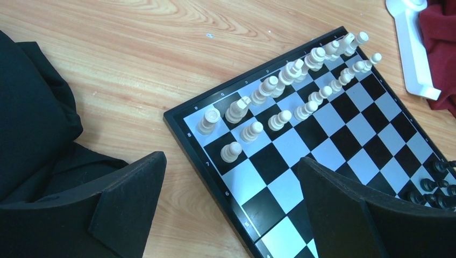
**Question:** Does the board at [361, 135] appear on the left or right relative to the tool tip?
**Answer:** Pretty sure it's right.

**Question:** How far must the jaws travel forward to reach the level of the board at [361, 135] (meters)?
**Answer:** 0.090 meters.

